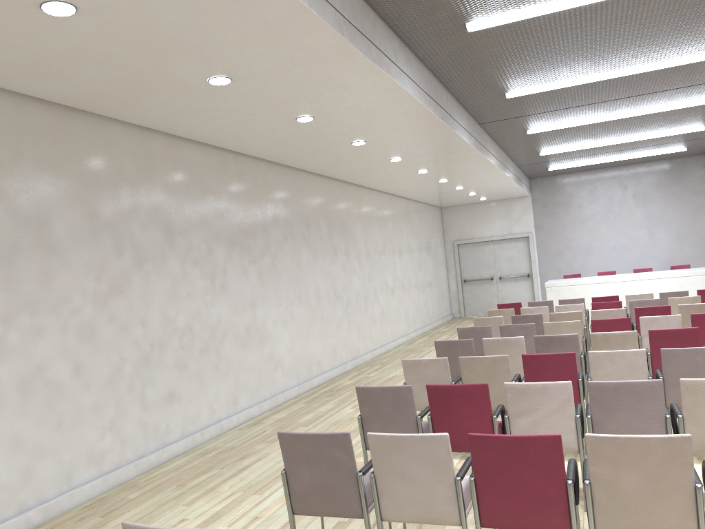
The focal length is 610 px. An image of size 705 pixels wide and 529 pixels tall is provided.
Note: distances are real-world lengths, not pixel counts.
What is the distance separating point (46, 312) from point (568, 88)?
7.11 m

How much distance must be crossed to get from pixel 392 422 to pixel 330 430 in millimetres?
2477

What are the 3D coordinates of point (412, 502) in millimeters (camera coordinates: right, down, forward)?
(319, 1255, 3230)

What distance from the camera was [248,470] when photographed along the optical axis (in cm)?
571

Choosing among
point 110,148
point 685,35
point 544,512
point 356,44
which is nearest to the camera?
point 544,512

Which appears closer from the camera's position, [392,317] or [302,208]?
[302,208]

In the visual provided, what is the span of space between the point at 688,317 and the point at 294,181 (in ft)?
19.7

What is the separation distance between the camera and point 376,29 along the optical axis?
5.34 metres

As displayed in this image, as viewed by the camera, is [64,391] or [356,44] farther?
[64,391]

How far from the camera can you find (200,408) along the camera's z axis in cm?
699

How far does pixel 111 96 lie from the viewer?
5.37m

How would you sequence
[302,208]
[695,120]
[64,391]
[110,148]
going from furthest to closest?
[695,120], [302,208], [110,148], [64,391]

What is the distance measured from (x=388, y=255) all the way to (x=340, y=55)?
30.0 feet

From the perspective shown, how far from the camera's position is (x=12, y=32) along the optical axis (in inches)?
154

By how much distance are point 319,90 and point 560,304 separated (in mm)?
7083

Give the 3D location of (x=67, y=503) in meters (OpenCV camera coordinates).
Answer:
(-2.39, 2.00, 5.10)

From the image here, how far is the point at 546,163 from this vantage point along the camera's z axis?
15416 millimetres

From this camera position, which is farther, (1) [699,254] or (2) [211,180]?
(1) [699,254]

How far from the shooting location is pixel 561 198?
705 inches

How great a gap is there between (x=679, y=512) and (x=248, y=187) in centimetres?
676

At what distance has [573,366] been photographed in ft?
17.1

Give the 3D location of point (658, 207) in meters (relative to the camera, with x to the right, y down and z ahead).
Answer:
(8.51, -1.60, 16.98)

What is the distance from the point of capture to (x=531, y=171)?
652 inches
